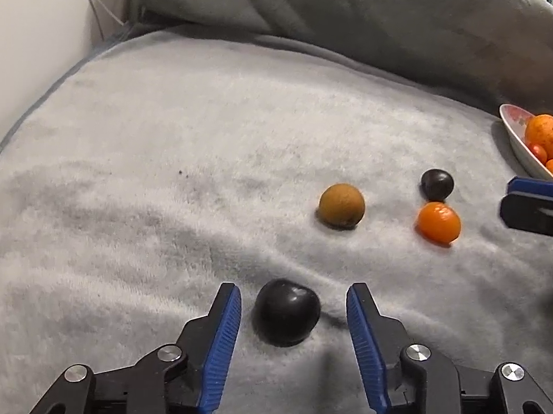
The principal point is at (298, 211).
Relative to the camera, what is the 3D location of the dark plum? Give three values in millimetres along the axes x right, y down, z forward.

[-3, 43, 121]

